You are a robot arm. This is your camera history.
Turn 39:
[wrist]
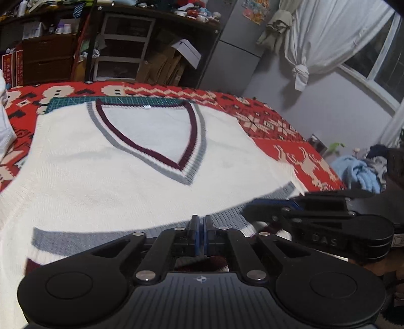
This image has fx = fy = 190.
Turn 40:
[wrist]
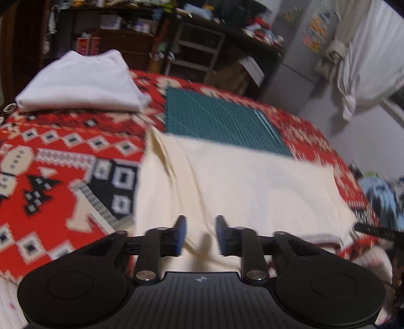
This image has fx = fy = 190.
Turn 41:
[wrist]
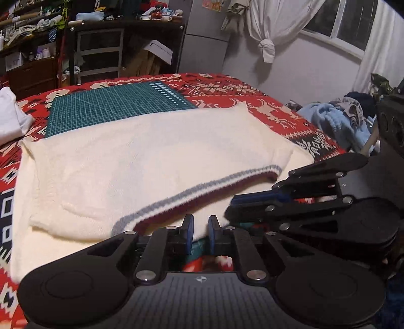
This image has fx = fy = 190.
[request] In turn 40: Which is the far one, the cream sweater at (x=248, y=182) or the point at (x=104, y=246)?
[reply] the cream sweater at (x=248, y=182)
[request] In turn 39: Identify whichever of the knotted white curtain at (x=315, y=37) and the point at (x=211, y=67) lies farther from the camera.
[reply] the point at (x=211, y=67)
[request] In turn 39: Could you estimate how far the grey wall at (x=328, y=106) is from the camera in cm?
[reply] around 110.9 cm
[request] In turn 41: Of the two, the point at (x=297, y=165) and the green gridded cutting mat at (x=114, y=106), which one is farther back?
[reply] the green gridded cutting mat at (x=114, y=106)
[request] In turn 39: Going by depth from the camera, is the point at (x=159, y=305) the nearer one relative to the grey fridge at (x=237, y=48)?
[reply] yes
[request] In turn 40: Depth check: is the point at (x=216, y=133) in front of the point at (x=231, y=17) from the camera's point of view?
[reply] yes
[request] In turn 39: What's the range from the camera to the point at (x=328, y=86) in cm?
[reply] around 106.0 cm
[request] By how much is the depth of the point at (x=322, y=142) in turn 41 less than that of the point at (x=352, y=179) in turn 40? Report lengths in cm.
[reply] 7.8 cm
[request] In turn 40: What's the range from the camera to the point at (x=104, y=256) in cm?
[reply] around 6.5 cm
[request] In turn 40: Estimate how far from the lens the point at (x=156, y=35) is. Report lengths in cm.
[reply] around 121.0 cm
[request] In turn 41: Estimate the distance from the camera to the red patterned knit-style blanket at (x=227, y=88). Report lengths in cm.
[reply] around 53.6 cm
